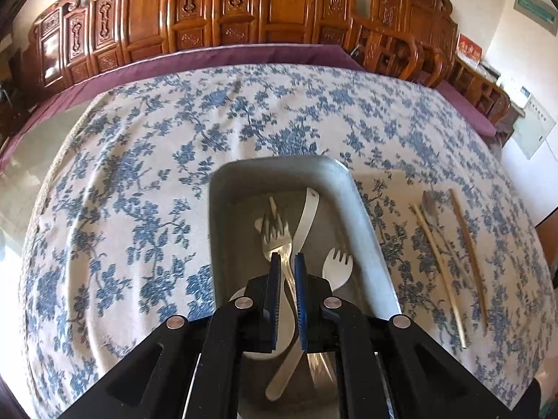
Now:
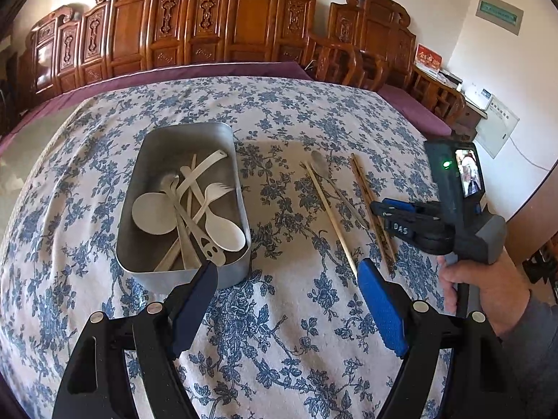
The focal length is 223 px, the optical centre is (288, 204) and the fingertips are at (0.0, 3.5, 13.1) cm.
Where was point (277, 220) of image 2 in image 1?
[401, 295]
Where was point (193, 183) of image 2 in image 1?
[297, 254]
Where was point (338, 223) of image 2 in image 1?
[451, 286]
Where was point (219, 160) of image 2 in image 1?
[316, 209]
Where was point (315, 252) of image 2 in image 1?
[434, 326]
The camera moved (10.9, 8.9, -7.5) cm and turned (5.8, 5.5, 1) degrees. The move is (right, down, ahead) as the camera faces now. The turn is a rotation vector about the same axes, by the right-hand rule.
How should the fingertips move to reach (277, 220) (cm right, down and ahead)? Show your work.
Match in image 1: (401, 295)
Lens distortion: too large to triangulate
Depth ≈ 26.4 cm
Right of the camera = (x - centre x) × depth / focal length = (277 - 288) × 26.4 / 223 = -1.3 cm
Down from the camera = (y - centre y) × depth / focal length = (220 - 204) × 26.4 / 223 = 1.9 cm
Offset = (right, down, depth) - fingertips = (-1.3, 1.9, 26.4) - (0.0, 3.5, 13.1) = (-1.3, -1.6, 13.3) cm
Is that point where the fingertips would close? no
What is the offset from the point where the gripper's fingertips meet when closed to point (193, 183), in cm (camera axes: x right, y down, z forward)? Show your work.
Match in image 1: (297, 254)
Lens distortion: small
With the camera's turn undone = (297, 254) rotated by (-5.8, -5.5, -1) degrees = (277, 278)
Shift in y = 278 - 183 = 95 px
Pixels from centre = 278 - 204 = 74 px
Depth = (focal length × move down - pixels from centre × move ahead) / shift = (223 × 8.9 - 74 × (-7.5)) / 95 = (1984.7 - (-555)) / 95 = 2539.7 / 95 = 26.7 cm
Right of the camera ≈ -12.2 cm
Down from the camera ≈ -2.6 cm
Offset = (right, down, depth) - fingertips = (-12.2, -2.6, 26.7) - (0.0, 3.5, 13.1) = (-12.2, -6.1, 13.6) cm
Is that point where the fingertips would close? no
